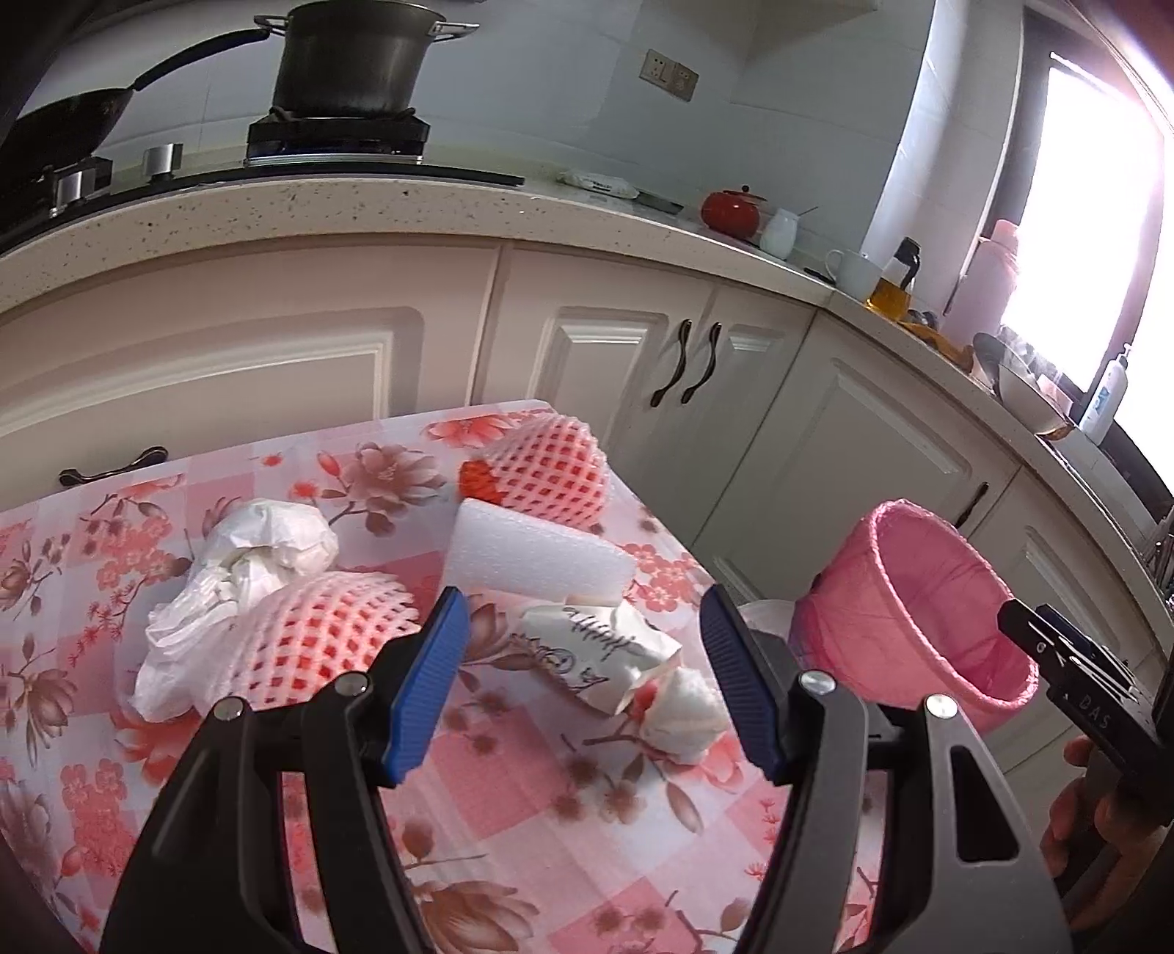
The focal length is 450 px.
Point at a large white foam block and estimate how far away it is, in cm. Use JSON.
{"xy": [499, 548], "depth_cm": 20.2}
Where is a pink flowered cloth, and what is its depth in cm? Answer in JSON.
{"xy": [540, 829], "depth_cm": 16.2}
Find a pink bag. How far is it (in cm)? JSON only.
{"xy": [899, 617], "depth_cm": 23.6}
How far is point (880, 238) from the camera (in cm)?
74.7
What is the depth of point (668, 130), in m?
0.855
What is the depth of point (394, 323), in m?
0.331
